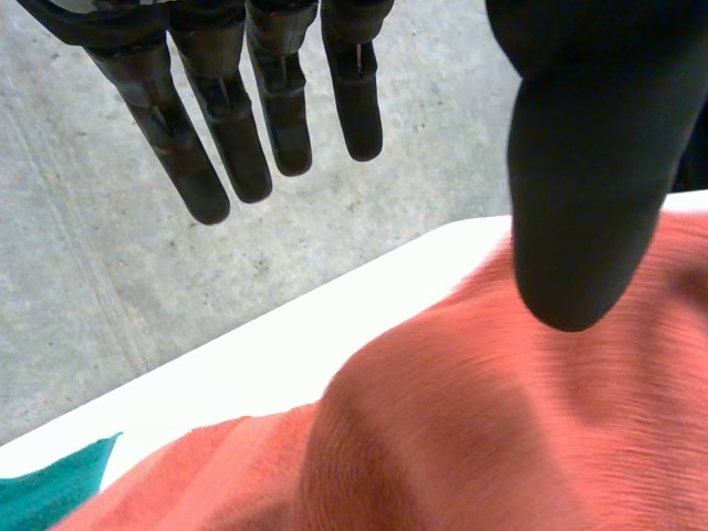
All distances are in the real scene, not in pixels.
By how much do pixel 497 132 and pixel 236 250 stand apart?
69.6 centimetres

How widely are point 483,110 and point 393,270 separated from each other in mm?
532

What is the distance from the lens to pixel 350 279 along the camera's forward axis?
2.389 feet

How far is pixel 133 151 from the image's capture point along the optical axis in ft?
1.891

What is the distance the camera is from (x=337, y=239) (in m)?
0.767

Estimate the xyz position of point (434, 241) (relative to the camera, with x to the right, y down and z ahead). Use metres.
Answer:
(0.144, -0.050, 0.794)

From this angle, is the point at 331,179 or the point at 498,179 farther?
the point at 498,179

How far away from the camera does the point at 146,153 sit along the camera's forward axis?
0.584 m

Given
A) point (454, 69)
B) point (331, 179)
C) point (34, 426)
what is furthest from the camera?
point (454, 69)

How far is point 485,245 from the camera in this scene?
659 millimetres

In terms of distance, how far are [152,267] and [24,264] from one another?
140 mm

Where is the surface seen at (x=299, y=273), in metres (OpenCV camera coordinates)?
(-0.093, 0.007, 0.724)

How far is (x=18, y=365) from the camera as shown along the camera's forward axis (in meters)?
0.508

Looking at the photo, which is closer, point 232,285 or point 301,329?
point 301,329

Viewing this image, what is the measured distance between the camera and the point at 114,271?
56.6 centimetres

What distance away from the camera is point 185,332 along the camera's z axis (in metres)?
0.618

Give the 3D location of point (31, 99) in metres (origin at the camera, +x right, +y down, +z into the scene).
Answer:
(-0.385, -0.203, 0.512)

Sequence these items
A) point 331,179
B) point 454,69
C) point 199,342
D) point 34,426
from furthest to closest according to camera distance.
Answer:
point 454,69 → point 331,179 → point 199,342 → point 34,426

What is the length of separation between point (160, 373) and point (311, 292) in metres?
0.259

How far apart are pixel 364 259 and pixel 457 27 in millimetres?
566

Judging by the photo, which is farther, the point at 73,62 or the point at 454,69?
the point at 454,69

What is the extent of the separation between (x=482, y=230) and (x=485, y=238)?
63 millimetres

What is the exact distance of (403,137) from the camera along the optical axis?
85.2 cm
